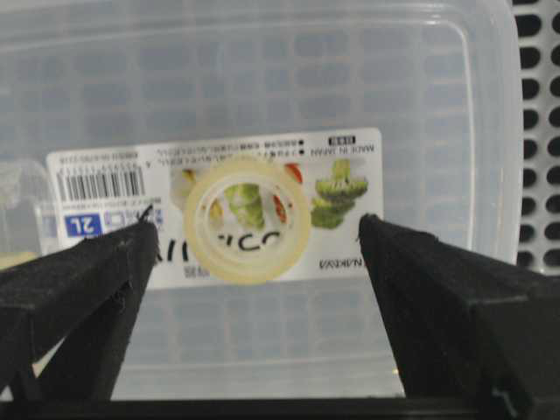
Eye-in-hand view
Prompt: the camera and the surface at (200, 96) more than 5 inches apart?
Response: Yes.

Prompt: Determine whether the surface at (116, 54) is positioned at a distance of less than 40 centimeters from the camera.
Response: Yes.

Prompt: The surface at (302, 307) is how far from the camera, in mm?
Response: 204 millimeters.

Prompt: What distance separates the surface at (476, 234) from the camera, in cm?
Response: 19.7 centimeters.

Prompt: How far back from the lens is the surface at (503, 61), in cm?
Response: 18.2 centimeters.

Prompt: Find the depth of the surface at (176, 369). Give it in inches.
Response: 8.3 inches.

